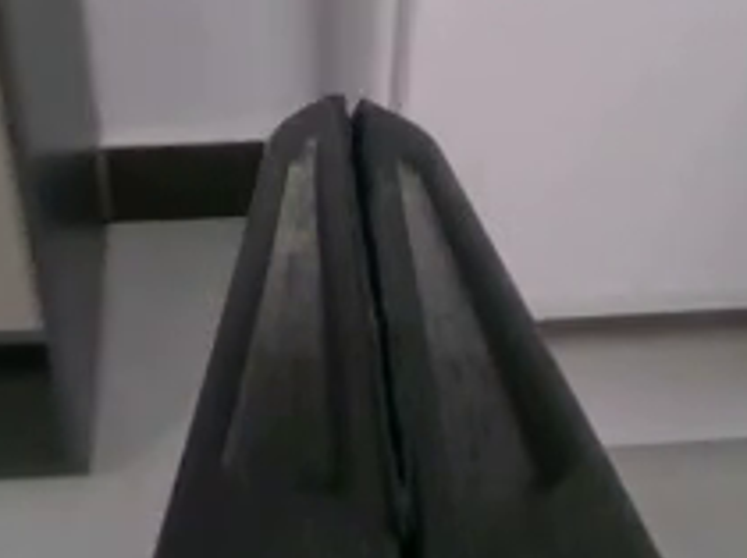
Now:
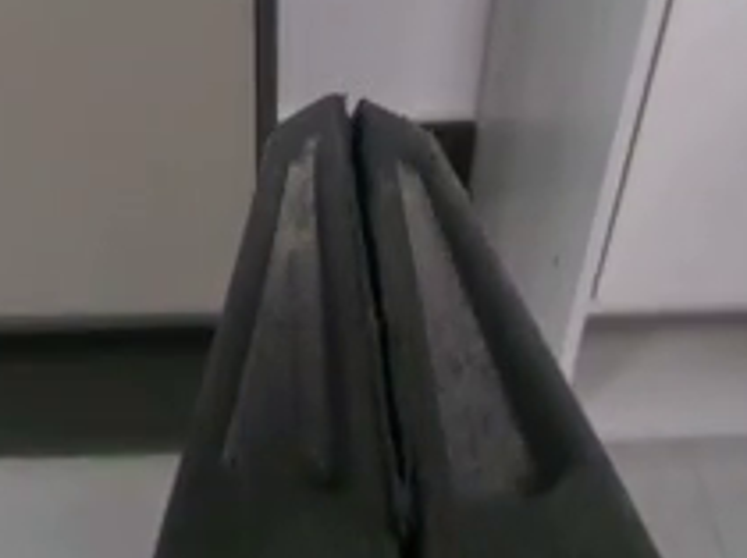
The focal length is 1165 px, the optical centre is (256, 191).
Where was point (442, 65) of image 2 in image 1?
[273, 80]
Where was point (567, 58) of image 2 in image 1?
[353, 68]
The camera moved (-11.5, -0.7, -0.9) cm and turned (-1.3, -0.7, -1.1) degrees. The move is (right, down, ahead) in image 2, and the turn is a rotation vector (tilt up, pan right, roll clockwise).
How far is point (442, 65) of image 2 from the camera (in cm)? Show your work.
In image 1: (273, 80)
Lens distortion: small
Corrected for the turn = (273, 80) rotated by (1.3, 0.7, 1.1) degrees = (290, 54)
Disparity in x = 290 - 442 = -152 px
Pixels from centre = 290 - 256 = 34 px
Depth = (focal length * move right - pixels from centre * move ahead) / disparity = (1165 * (-11.5) - 34 * (-0.9)) / (-152) = (-13397.5 - (-30.6)) / (-152) = -13366.9 / (-152) = 87.9 cm
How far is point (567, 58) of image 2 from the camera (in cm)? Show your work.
In image 1: (353, 68)
Lens distortion: small
Corrected for the turn = (353, 68) rotated by (1.3, 0.7, 1.1) degrees = (370, 43)
Disparity in x = 370 - 567 = -197 px
Pixels from centre = 370 - 256 = 114 px
Depth = (focal length * move right - pixels from centre * move ahead) / disparity = (1165 * (-11.5) - 114 * (-0.9)) / (-197) = (-13397.5 - (-102.6)) / (-197) = -13294.9 / (-197) = 67.5 cm
